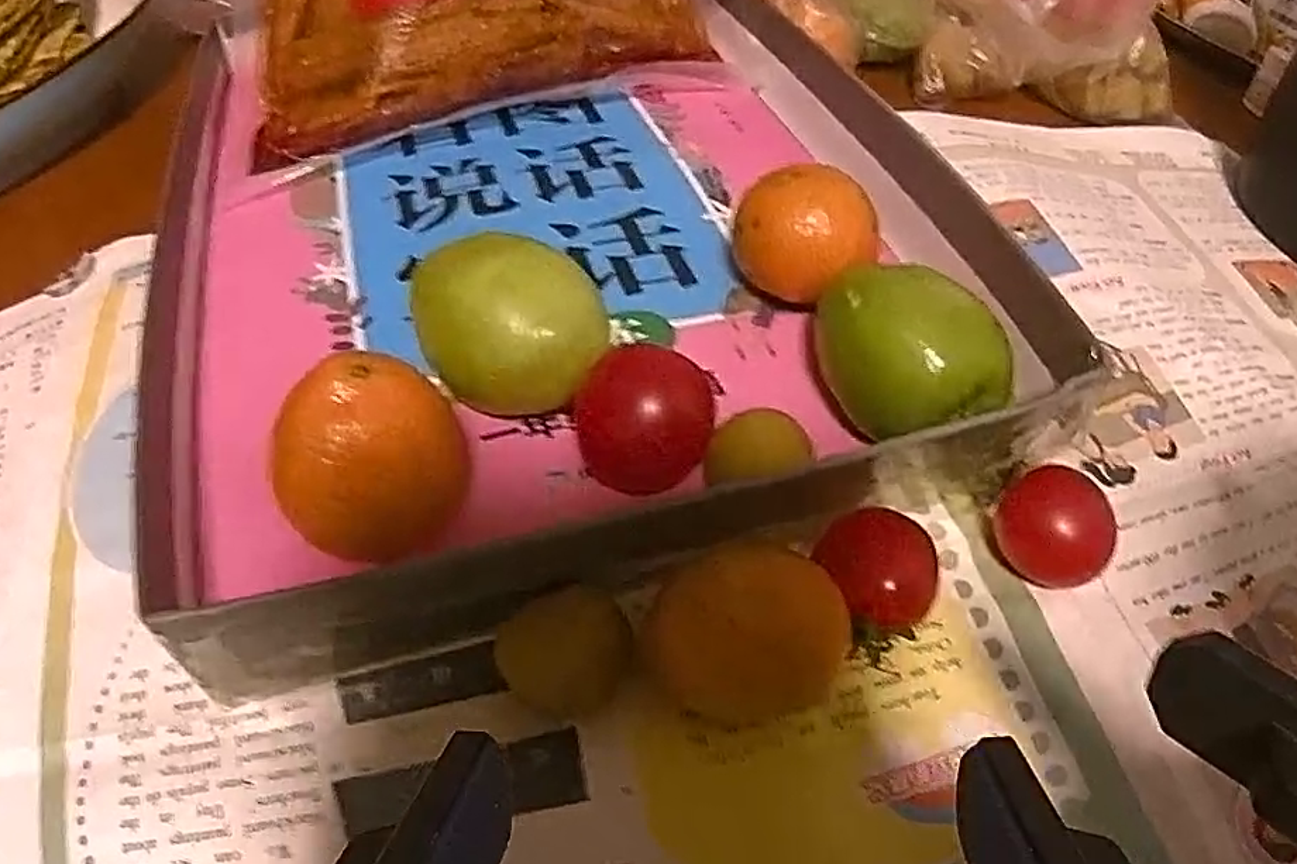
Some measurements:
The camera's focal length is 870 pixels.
Input: Please determine how far apart the tray at (310, 642) and the yellow-green fruit at (564, 649) are. (in cm) Reply in plain English.
Output: Around 5.2 cm.
Input: In this picture, how far from the camera is the yellow-green fruit (cm)? Reply in plain English.
Output: Looks like 16.2 cm.
Input: For a 6 cm opening, is the yellow-green fruit narrow enough?
Output: yes
